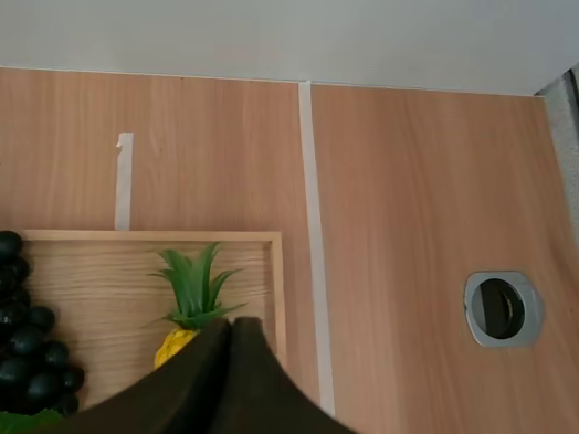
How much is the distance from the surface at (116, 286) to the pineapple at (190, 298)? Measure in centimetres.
~7.6 cm
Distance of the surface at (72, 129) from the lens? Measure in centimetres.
~36.9 cm
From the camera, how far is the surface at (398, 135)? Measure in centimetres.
~42.8 cm
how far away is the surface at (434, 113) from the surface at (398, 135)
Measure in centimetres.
~5.1 cm
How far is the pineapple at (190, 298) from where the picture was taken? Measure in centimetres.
~30.1 cm
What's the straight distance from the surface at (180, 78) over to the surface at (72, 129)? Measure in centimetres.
~10.7 cm
